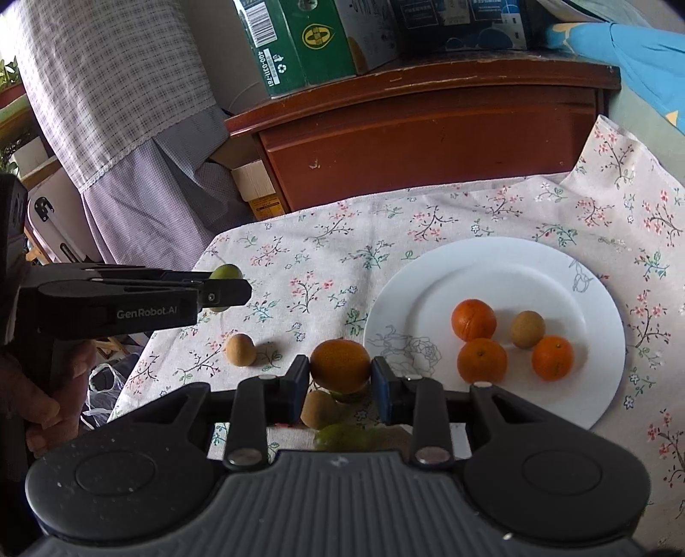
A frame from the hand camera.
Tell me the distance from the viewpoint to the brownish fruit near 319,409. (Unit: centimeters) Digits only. 20.1
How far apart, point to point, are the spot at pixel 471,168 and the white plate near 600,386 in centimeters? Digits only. 29.3
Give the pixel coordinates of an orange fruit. 341,365
